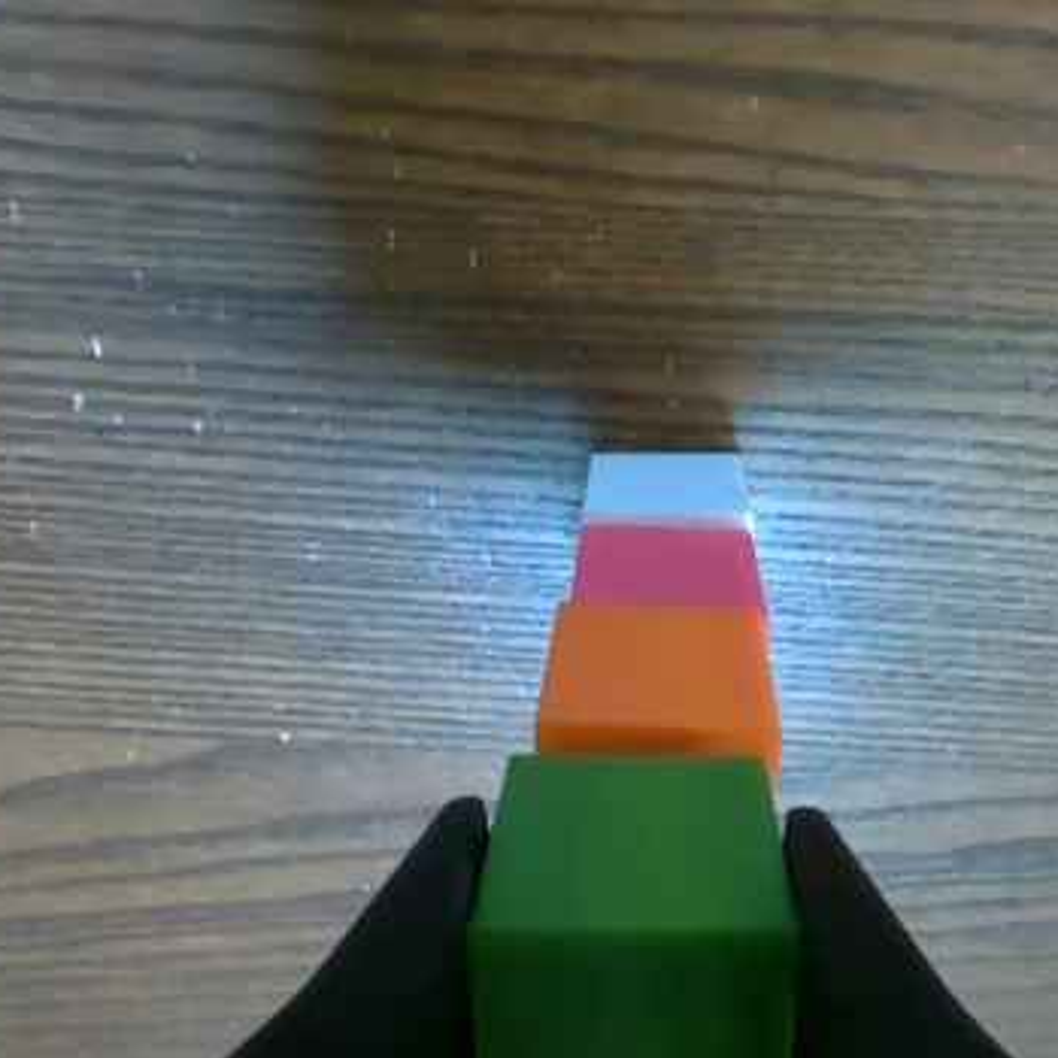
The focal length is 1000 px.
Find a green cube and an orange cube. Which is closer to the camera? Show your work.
Green cube: pixel (632, 929), depth ≈ 7.8 cm
Orange cube: pixel (659, 668), depth ≈ 11.1 cm
Compare the depths: 7.8 < 11.1
Closer: green cube
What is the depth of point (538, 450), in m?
0.172
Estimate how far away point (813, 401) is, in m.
0.168
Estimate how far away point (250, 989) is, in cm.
22.9
